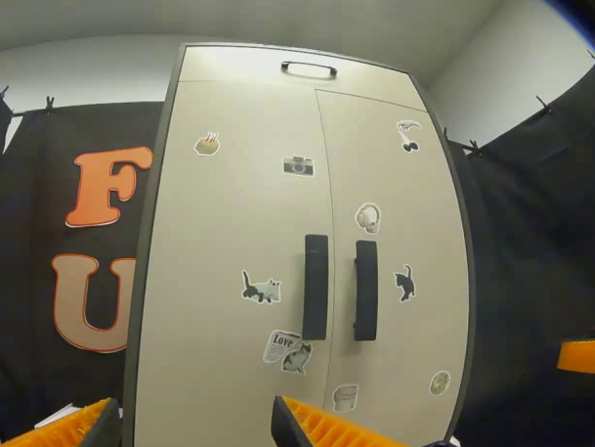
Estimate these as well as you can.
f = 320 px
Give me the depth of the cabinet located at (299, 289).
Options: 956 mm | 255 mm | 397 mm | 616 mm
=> 397 mm
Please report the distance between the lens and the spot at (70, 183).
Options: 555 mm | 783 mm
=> 783 mm
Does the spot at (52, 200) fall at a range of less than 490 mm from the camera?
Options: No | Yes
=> No
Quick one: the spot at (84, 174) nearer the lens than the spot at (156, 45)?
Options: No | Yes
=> Yes
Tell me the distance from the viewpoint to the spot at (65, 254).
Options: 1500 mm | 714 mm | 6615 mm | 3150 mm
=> 714 mm
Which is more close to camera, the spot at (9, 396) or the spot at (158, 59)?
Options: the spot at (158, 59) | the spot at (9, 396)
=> the spot at (9, 396)
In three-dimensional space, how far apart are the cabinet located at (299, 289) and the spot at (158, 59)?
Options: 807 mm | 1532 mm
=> 1532 mm
